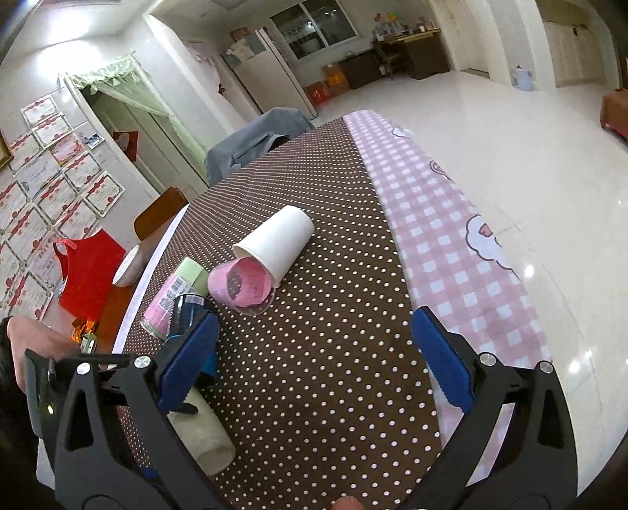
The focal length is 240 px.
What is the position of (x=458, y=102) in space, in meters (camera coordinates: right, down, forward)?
(1.463, -1.432, 1.840)

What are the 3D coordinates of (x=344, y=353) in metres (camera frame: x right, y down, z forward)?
(0.026, 0.096, 0.196)

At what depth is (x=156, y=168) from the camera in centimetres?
204.0

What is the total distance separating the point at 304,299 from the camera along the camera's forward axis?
0.259 metres

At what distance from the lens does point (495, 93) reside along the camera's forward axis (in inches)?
65.97

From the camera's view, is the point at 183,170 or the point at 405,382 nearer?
the point at 405,382

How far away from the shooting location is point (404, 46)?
2.454 metres

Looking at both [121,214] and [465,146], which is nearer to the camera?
[121,214]

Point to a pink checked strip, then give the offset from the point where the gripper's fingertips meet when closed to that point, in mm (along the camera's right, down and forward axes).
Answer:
(444, 235), offset (131, -44, 94)

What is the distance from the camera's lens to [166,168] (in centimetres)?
209.1

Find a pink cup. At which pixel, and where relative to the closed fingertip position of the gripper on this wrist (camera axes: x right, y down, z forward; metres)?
(240, 285), offset (-0.083, 0.009, 0.127)

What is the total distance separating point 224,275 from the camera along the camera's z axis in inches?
9.80

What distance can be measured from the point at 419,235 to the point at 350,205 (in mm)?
117

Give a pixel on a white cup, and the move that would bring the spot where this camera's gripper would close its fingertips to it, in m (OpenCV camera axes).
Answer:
[279,239], offset (-0.041, -0.041, 0.142)

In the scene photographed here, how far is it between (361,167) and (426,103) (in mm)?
2513

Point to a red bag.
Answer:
(86,271)

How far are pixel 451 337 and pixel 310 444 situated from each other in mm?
157

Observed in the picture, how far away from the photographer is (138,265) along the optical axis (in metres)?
0.635

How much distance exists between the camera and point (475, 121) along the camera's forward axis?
1.523 meters

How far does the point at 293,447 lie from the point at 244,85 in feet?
13.207

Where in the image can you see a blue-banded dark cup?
[188,314]

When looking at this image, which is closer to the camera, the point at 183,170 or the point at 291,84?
the point at 183,170

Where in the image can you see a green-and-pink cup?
[173,294]
